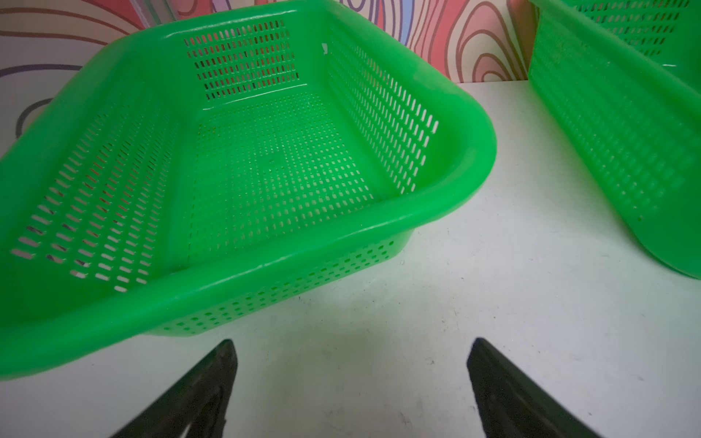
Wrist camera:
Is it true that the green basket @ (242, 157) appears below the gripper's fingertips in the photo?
no
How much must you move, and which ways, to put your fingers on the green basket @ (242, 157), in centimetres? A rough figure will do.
12 cm left, 2 cm up, 21 cm forward
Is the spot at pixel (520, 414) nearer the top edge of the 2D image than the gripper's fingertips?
no
